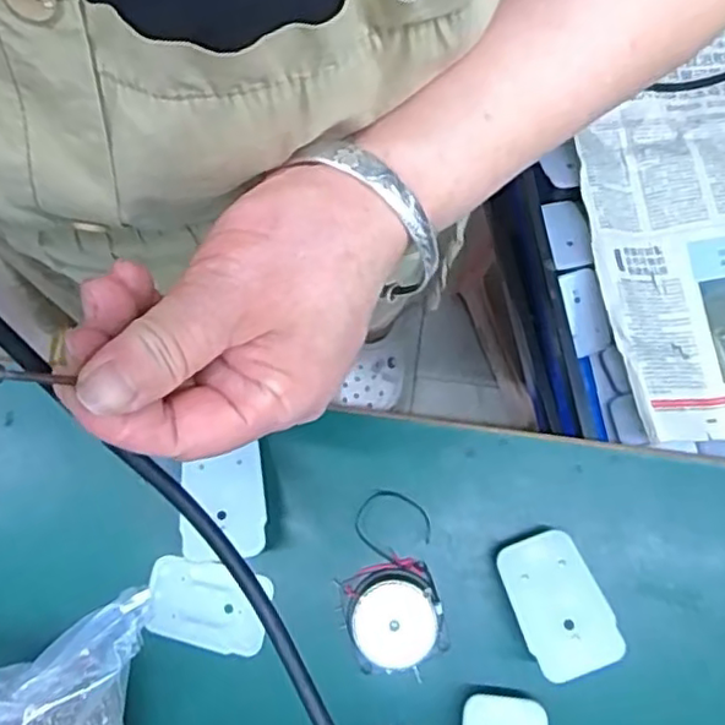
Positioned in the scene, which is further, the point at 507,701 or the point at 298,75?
the point at 507,701

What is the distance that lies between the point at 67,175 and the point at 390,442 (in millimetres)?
248

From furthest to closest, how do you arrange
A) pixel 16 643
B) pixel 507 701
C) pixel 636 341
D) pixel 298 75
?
pixel 636 341 > pixel 16 643 > pixel 507 701 > pixel 298 75

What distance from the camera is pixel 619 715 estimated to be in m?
0.408

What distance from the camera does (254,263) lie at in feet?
0.665

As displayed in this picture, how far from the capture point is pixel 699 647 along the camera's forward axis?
398mm

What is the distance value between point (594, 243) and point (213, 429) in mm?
465

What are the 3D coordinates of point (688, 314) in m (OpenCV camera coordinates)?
(0.264, -0.039, 0.596)

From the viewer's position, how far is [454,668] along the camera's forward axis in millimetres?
403

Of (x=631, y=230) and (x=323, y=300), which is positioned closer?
(x=323, y=300)

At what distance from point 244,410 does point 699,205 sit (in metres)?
0.529

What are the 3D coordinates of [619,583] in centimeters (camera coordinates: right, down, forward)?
(14.1, 12.2, 40.6)

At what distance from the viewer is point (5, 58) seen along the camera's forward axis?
20.3cm

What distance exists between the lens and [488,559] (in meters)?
0.415

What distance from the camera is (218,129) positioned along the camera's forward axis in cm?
20.6

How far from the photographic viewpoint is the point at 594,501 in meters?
0.413

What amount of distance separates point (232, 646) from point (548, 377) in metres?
0.353

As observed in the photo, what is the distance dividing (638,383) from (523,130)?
1.212 feet

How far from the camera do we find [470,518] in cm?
41.9

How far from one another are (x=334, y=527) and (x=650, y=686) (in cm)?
19.3

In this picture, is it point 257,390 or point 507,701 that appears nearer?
point 257,390

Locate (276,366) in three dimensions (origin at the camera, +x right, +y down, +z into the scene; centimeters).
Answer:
(-2.5, 0.1, 20.9)

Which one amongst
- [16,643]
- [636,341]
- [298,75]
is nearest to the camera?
[298,75]
